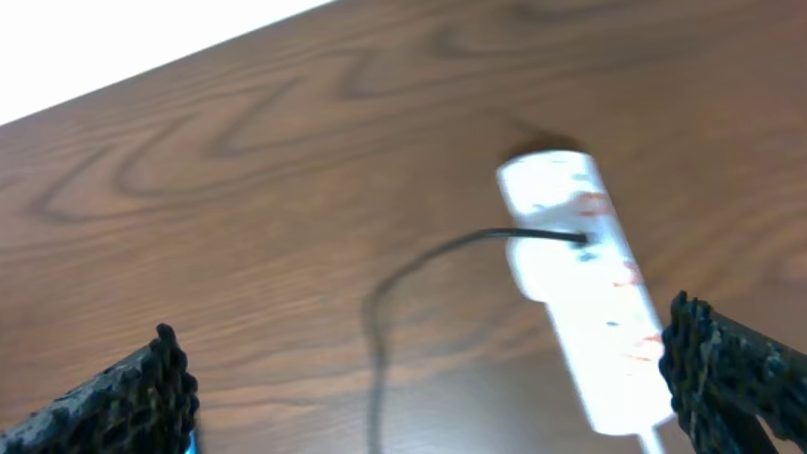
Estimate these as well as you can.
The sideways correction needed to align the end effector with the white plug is 11.6 cm to the right.
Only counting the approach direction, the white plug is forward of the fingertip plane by 19.7 cm.
